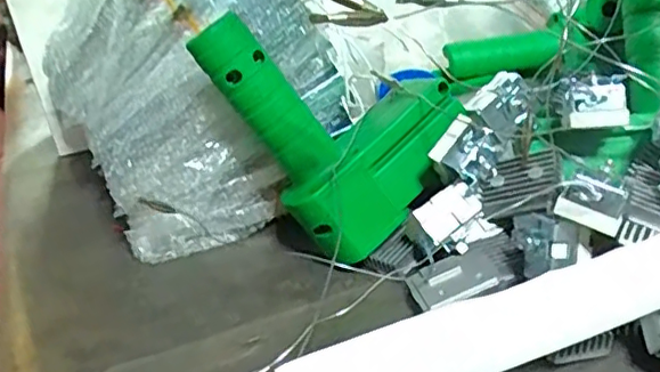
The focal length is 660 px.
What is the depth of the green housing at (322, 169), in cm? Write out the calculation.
Opposite edges: (220, 17), (405, 221)
Physical size ≈ 16.5 cm
Apparent size = √((405 - 220)² + (221 - 17)²) = 275 px
Distance from the camera = focal length × physical size / apparent size = 660 × 16.5 / 275 = 39.6 cm
